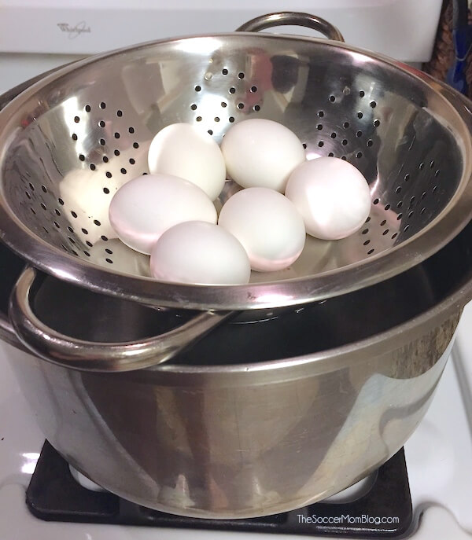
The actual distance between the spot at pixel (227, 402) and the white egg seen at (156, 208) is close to fourteen centimetres.
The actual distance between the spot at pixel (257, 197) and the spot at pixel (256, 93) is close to nine centimetres.
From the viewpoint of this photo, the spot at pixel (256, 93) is fifty-four centimetres away.
